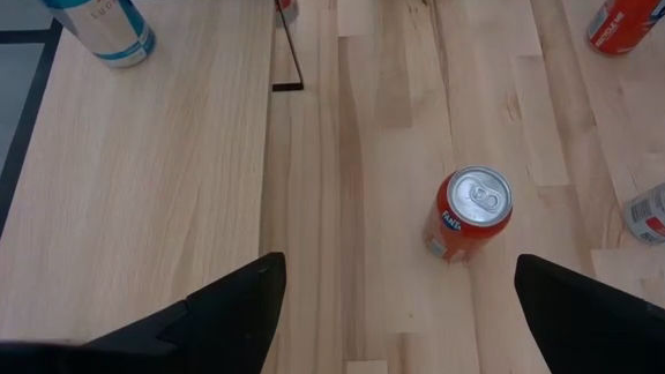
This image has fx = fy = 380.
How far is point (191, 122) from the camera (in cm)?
30.9
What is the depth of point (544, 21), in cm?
52.5
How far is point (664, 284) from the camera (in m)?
0.40
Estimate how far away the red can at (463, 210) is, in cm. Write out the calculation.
True size ≈ 6.1 cm
Endpoints: (440, 187), (491, 238)
Apparent size = sqrt((491 - 440)^2 + (238 - 187)^2) = 72 px
Distance = focal length * true size / apparent size = 380 * 6.1 / 72 = 32.2 cm
